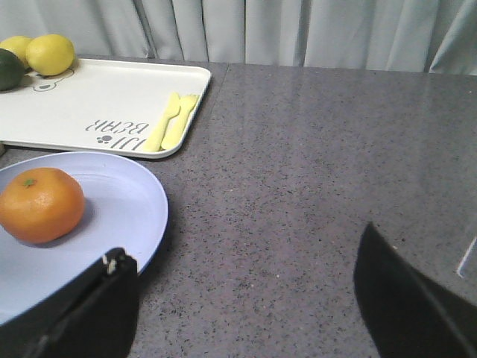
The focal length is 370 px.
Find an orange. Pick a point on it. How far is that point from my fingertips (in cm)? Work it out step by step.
Where the fingertips would meet: pixel (245, 271), depth ≈ 11.7 cm
Orange: pixel (42, 203), depth ≈ 32.9 cm
Forward = object depth - fingertip depth = 32.9 - 11.7 = 21.2 cm
Right of the fingertips ≈ -17.5 cm
Down from the fingertips ≈ -0.3 cm
Total distance = √(forward² + right² + down²) = √(21.2² + (-17.5)² + (-0.3)²) = 27.5 cm
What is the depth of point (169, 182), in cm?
43.6
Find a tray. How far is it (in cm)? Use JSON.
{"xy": [103, 106], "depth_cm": 56.6}
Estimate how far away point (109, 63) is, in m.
0.672
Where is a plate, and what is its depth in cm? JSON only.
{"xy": [124, 215], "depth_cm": 38.6}
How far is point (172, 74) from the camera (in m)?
0.652
